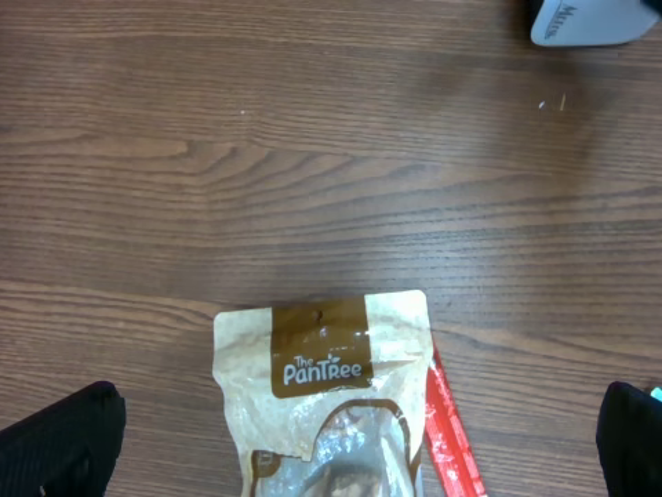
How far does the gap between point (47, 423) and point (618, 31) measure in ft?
1.326

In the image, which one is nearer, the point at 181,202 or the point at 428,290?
the point at 428,290

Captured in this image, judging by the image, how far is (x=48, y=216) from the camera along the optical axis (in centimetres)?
36.2

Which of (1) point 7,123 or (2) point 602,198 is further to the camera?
(1) point 7,123

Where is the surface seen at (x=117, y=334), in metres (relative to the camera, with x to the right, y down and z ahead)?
(-0.162, 0.066, 0.348)

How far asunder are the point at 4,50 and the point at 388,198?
33.8 cm

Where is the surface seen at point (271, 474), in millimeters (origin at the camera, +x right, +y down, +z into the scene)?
(-42, 160, 318)

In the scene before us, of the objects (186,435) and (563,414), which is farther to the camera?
(186,435)

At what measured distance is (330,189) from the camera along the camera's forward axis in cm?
34.6

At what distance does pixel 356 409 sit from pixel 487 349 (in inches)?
4.17

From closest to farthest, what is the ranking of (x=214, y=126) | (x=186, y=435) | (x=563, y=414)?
(x=563, y=414)
(x=186, y=435)
(x=214, y=126)

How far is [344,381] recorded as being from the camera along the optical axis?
0.302 m

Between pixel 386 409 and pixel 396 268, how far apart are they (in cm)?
10.1

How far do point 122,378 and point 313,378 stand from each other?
15.1cm

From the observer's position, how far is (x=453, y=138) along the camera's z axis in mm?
342

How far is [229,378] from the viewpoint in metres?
0.317

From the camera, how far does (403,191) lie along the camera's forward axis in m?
0.341

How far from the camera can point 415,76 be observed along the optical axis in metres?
0.350

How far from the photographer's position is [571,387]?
31.6cm

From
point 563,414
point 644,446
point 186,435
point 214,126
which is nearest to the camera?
point 644,446

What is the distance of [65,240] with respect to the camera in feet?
1.177

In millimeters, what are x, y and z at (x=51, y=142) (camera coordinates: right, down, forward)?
(-223, -84, 368)

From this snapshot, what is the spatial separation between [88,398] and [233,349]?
0.241 meters
